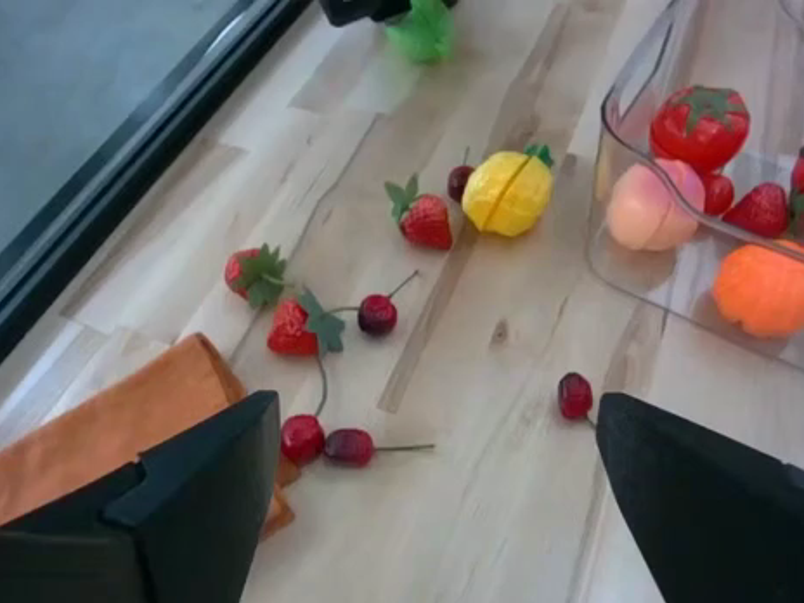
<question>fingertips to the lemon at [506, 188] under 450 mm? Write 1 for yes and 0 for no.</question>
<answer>1</answer>
